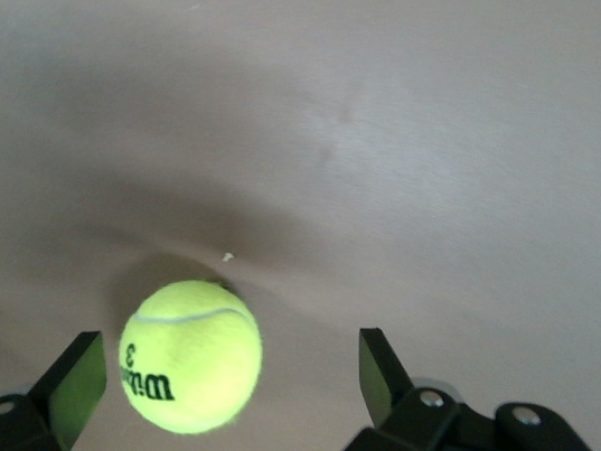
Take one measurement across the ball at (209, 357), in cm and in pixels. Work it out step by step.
Physical size ≈ 6.4 cm
Edges: (119, 357), (262, 357)
Apparent size = 262 − 119 = 143 px
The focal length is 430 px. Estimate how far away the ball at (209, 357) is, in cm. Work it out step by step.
Distance = focal length × physical size ÷ apparent size = 430 × 6.4 ÷ 143 = 19.2 cm
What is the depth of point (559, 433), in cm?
9.1
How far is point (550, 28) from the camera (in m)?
0.221
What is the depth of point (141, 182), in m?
0.228
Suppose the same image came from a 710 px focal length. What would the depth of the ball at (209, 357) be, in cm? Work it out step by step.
Distance = focal length × physical size ÷ apparent size = 710 × 6.4 ÷ 143 = 31.8 cm
